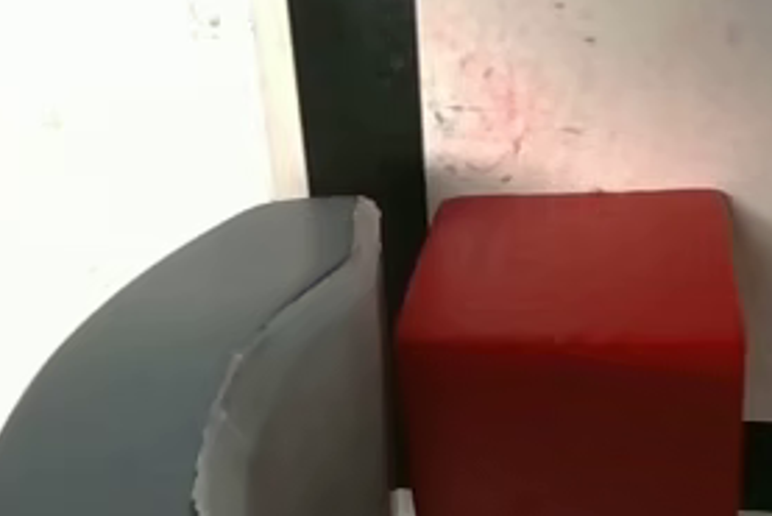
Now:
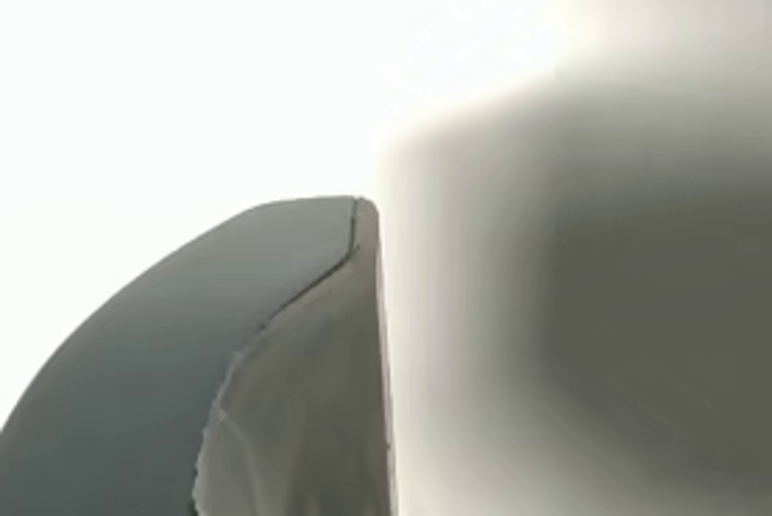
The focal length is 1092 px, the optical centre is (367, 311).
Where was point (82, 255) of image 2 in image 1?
out of view
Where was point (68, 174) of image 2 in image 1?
out of view
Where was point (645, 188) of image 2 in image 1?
out of view
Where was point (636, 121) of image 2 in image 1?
out of view
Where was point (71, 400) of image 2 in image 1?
on the gripper
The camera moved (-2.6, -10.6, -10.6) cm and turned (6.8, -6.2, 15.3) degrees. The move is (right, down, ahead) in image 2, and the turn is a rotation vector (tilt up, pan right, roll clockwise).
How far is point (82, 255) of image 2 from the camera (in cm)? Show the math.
Match in image 1: out of view, so can't triangulate
Depth by eye ~ 22.8 cm
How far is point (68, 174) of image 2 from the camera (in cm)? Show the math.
Match in image 1: out of view, so can't triangulate
Depth by eye ~ 22.0 cm
